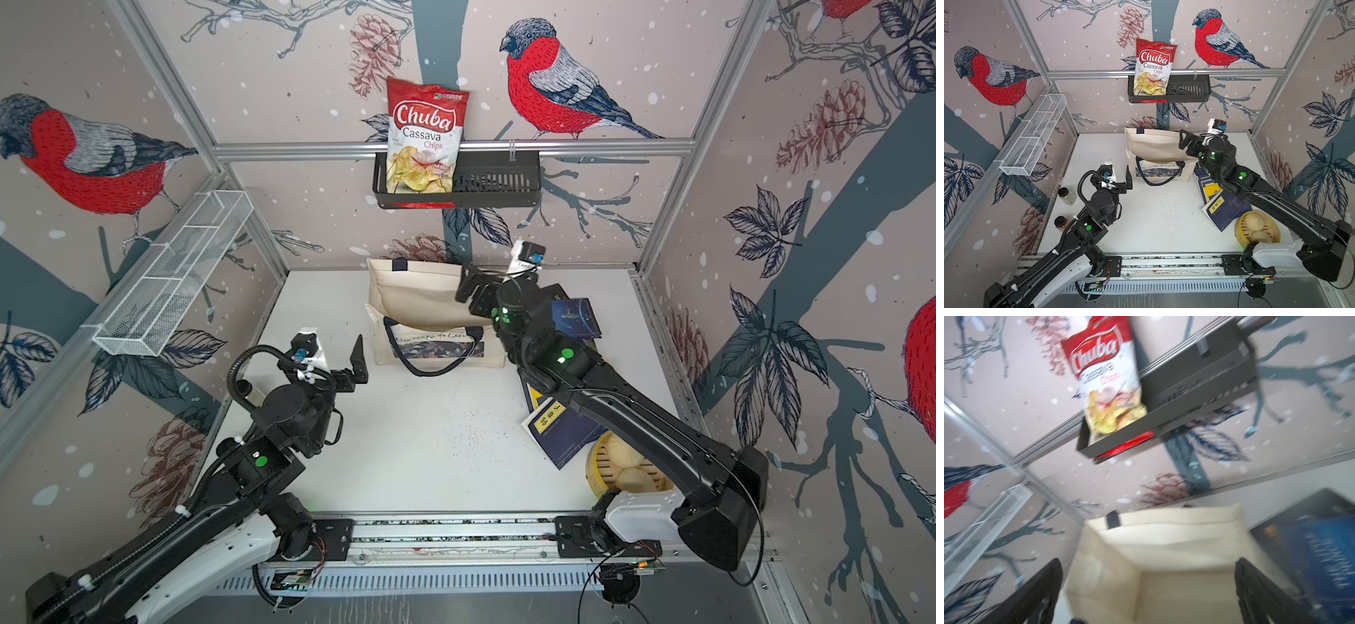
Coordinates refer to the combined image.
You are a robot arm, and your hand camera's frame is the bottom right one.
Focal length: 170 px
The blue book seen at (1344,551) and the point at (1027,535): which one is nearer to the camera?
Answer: the blue book seen at (1344,551)
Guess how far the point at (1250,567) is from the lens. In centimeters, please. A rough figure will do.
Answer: approx. 9 cm
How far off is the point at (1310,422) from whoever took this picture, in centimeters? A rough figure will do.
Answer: approx. 46 cm
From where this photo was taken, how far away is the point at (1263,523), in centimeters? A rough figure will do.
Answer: approx. 44 cm
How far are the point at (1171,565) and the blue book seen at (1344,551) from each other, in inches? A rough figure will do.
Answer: approx. 13 in
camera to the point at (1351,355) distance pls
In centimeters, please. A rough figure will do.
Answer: approx. 36 cm
